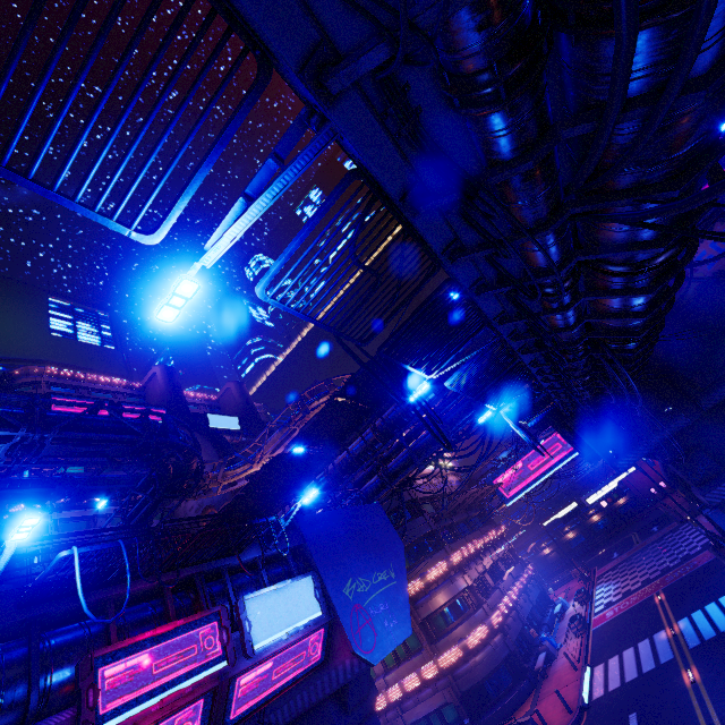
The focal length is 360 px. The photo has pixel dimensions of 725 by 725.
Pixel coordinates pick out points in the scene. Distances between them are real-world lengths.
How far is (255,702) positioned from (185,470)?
16033 mm

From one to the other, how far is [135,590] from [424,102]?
12927mm

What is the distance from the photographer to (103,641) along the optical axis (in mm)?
8852

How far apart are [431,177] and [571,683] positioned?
3049 cm

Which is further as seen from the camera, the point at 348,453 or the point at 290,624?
the point at 348,453

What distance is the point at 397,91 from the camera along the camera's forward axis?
3.88m

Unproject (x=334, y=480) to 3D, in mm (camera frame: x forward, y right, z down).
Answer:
(25906, -1983, 8460)

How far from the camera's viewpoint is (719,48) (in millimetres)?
3277

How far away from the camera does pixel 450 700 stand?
24.8 meters

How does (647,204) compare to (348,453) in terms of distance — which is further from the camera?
(348,453)

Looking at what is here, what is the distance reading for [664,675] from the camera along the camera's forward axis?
1744 cm

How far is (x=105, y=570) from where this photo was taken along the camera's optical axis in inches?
355

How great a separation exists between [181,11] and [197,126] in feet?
2.60

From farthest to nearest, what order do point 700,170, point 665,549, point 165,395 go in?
point 165,395 → point 665,549 → point 700,170

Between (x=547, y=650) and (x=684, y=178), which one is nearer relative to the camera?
(x=684, y=178)

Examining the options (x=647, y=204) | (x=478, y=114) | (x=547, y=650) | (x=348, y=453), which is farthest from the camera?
(x=547, y=650)

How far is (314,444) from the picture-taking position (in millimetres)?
24234

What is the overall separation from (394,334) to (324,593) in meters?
12.0

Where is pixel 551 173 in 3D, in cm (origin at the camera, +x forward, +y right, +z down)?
(468, 243, -243)

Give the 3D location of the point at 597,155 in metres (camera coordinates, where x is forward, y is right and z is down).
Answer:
(4.21, 2.73, -2.40)

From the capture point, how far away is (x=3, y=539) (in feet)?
125

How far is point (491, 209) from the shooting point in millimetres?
4242

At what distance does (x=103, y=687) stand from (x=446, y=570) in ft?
84.1
